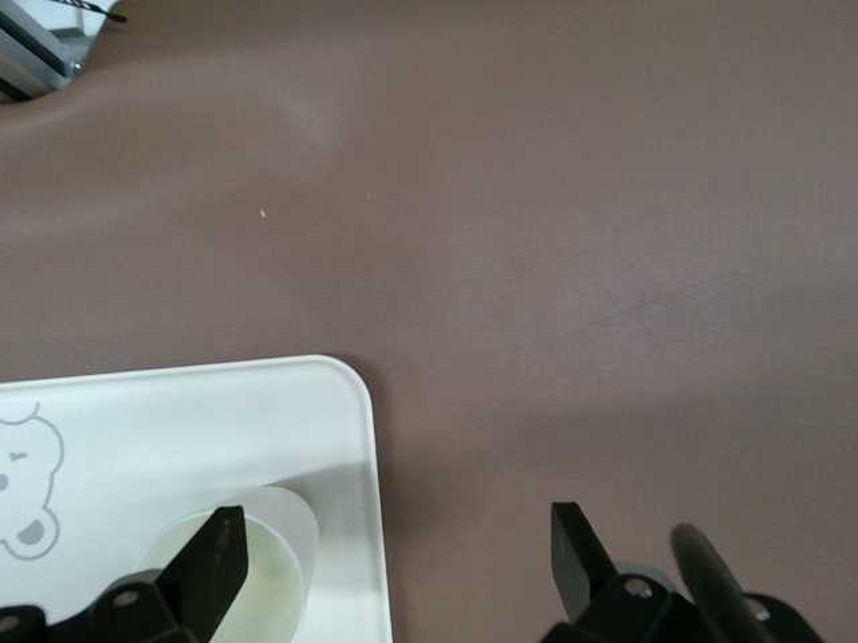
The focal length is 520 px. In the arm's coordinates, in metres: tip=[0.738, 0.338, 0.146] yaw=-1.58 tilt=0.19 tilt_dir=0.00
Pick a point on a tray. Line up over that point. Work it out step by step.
Tray: pixel (109, 456)
Where the gripper would land: (412, 441)
Offset right in the picture ≈ -0.180 m
Offset up in the picture ≈ -0.007 m
Picture right, in the arm's axes = (cos(yaw), sin(yaw)) = (cos(-1.58), sin(-1.58)) = (-0.009, -1.000)
Picture up, in the arm's axes = (-sin(yaw), cos(yaw)) = (1.000, -0.009)
Move = offset right × picture right + offset up × picture up = -0.180 × (-0.009, -1.000) + (-0.007) × (1.000, -0.009) = (-0.005, 0.180) m
Target = tip + move = (0.738, 0.338) + (-0.005, 0.180) = (0.733, 0.518) m
Length of the move = √((-0.005)² + 0.180²) = 0.180 m
Lined up before the move (within 0.02 m)? 0.180 ≥ 0.02, so no
